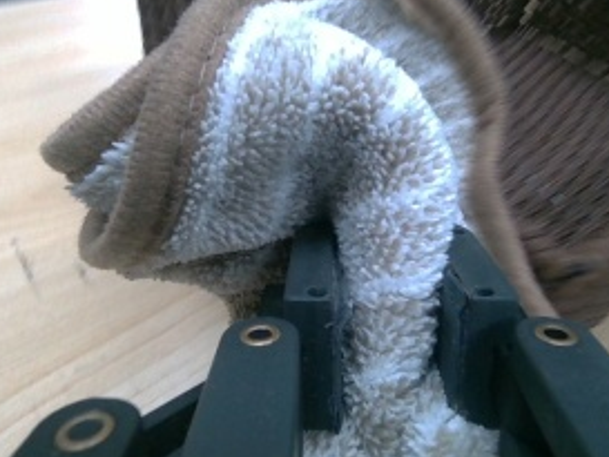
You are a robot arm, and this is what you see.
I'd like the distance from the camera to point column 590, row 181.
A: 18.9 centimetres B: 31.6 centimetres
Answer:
B
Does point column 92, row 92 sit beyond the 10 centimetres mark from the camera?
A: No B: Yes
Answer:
B
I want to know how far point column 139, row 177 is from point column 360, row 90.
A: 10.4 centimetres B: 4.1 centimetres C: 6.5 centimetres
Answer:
B
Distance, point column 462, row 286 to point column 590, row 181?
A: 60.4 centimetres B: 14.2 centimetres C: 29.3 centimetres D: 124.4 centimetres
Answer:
C
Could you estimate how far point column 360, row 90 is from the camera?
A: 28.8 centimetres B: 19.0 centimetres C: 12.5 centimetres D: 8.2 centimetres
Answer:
D
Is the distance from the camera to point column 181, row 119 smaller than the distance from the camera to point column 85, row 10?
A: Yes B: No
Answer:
A
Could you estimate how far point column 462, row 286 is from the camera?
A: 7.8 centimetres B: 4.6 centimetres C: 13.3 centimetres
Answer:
A
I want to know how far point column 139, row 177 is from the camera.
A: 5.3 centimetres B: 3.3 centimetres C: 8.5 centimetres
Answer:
C
